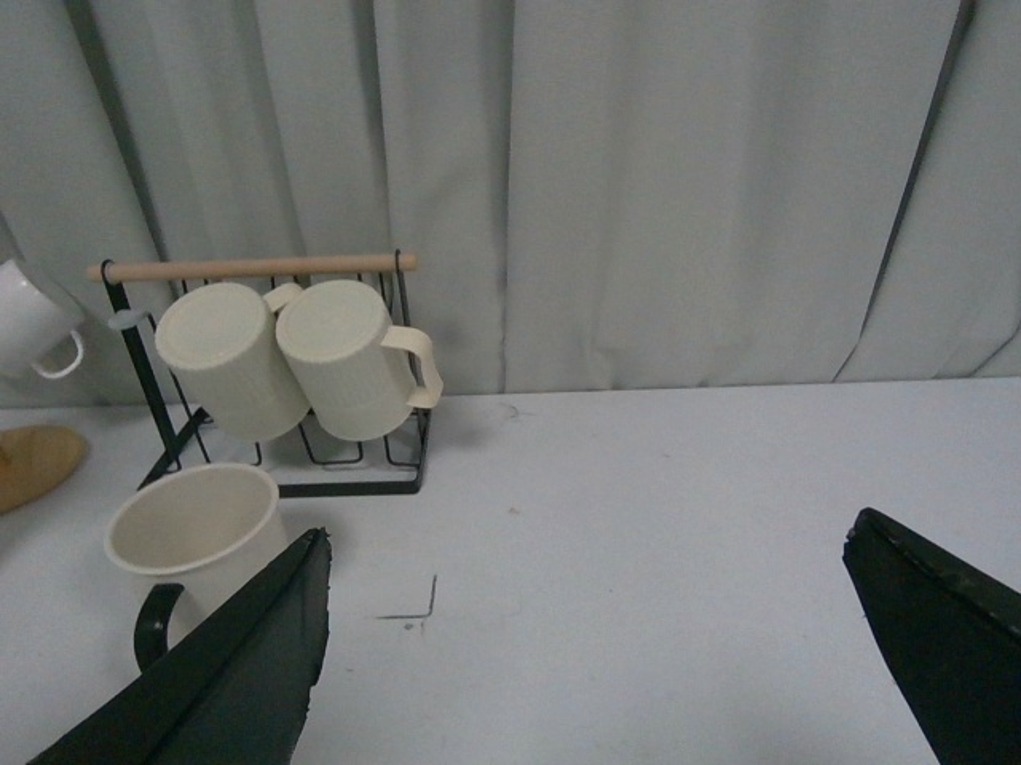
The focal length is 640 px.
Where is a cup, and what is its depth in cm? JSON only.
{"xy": [339, 338], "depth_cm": 41.1}
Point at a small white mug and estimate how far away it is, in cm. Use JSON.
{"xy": [203, 526], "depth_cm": 41.2}
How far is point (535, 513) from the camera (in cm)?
48.3
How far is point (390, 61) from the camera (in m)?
0.432
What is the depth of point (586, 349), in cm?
59.8
